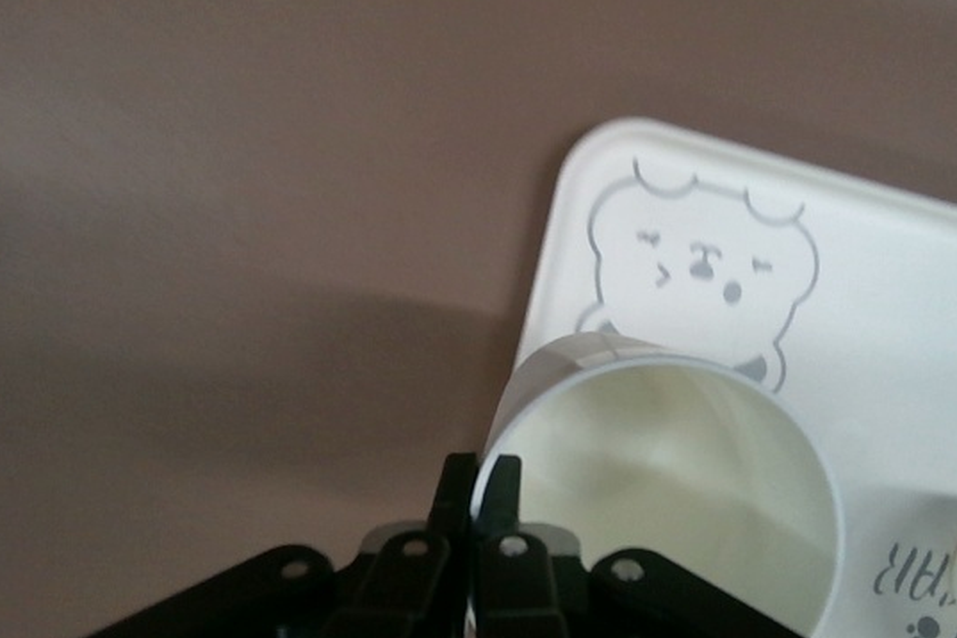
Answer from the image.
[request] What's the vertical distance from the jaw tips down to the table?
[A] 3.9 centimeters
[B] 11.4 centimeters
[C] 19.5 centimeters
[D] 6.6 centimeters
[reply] [B] 11.4 centimeters
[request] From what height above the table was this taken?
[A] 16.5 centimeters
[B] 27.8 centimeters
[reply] [B] 27.8 centimeters
